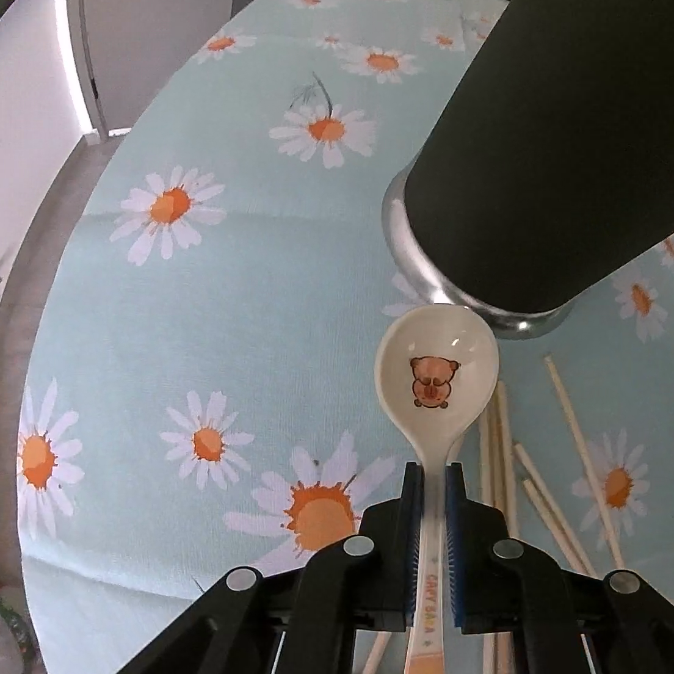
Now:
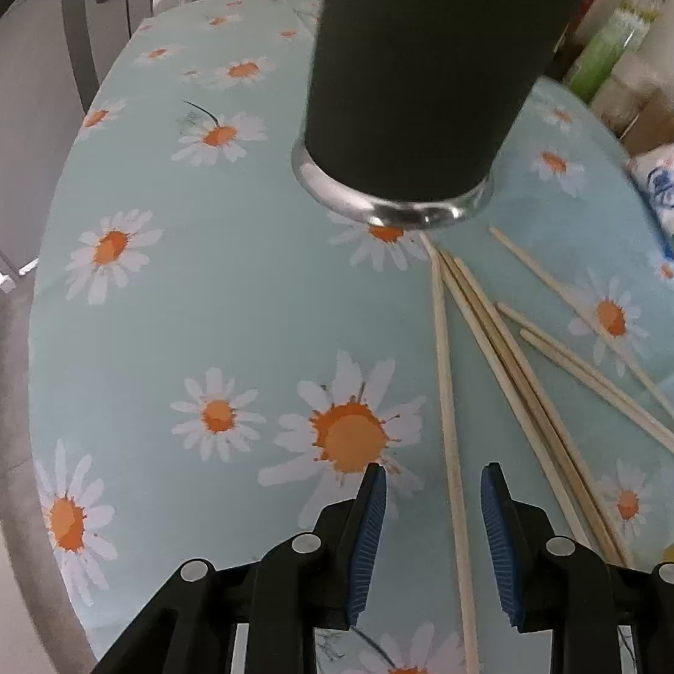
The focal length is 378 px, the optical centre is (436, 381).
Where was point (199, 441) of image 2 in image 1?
[183, 458]
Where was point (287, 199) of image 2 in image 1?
[361, 240]
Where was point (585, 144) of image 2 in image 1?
out of view
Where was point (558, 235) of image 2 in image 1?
[609, 385]
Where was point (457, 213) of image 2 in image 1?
[523, 327]
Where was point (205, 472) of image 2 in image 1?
[177, 488]
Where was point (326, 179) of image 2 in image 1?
[408, 232]
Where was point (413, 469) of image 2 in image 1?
hidden
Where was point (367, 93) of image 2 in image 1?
[486, 180]
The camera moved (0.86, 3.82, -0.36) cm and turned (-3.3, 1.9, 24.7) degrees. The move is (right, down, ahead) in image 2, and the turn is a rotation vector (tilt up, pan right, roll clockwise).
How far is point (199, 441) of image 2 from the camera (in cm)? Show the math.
In image 1: (183, 458)
Lens distortion: too large to triangulate
Depth: about 12.0 cm
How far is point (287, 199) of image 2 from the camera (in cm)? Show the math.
In image 1: (361, 240)
Lens distortion: too large to triangulate
Depth: about 16.4 cm
